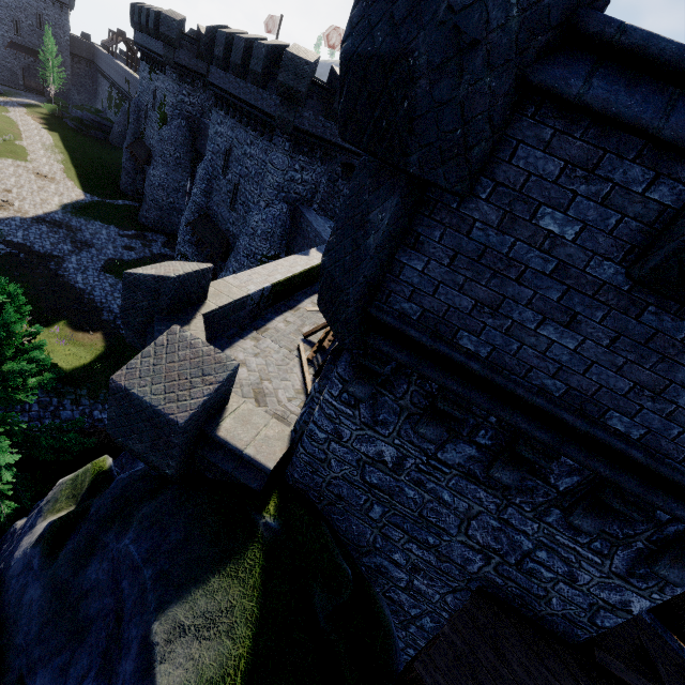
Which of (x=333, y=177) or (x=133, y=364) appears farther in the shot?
(x=333, y=177)

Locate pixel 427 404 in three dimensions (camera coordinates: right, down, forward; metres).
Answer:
(1.05, 0.76, 4.25)

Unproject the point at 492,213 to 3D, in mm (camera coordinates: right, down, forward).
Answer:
(1237, -1061, 2816)

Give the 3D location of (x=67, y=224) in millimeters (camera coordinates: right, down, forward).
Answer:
(-23158, -9976, 28891)

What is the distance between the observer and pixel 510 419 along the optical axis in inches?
138

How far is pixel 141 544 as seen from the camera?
546cm

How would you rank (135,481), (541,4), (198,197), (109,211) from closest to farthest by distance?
(541,4)
(135,481)
(198,197)
(109,211)

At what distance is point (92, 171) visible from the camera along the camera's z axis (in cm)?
4006

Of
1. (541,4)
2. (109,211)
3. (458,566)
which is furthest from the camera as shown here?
(109,211)

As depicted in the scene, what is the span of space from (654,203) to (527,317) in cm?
113

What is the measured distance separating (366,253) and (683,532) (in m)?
4.59

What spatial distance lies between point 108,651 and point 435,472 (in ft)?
18.3

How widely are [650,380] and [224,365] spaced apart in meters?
5.25

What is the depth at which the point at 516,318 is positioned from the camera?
10.0 ft

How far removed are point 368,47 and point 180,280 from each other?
19.9 feet

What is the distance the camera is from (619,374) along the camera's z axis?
116 inches

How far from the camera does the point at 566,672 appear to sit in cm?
456

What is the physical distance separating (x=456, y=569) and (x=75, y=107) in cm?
7462

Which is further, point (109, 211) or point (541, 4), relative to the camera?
point (109, 211)

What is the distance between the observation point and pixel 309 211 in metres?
20.7

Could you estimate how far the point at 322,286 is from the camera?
4.03 meters

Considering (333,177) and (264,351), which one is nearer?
(264,351)

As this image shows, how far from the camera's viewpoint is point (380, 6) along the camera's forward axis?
2473 millimetres
